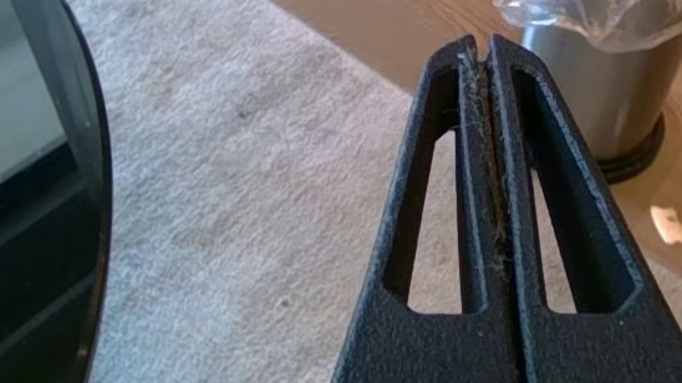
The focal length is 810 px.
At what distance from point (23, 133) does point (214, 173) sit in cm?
54.4

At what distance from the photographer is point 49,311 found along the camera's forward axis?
41.2cm

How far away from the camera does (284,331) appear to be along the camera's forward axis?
895 mm

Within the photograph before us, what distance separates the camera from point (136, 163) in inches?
40.69

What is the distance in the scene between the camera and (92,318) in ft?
1.362

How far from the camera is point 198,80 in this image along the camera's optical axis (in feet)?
3.677

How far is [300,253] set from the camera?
95.4 centimetres

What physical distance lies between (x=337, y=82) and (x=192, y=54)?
0.212m

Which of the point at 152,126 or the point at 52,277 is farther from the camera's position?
the point at 152,126

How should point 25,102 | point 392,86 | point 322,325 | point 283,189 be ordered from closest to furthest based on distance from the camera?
point 25,102
point 322,325
point 283,189
point 392,86

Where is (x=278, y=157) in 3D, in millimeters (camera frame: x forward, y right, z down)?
(1038, -78, -45)

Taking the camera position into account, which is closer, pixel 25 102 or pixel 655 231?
pixel 25 102

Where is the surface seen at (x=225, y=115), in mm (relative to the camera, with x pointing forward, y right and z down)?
(1082, -151, -103)

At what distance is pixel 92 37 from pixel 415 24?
18.34 inches

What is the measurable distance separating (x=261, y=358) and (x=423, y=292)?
0.185 m

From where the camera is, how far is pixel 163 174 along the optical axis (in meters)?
1.022

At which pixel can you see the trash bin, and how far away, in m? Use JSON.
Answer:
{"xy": [619, 20], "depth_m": 0.759}

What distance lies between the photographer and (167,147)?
105.0 centimetres
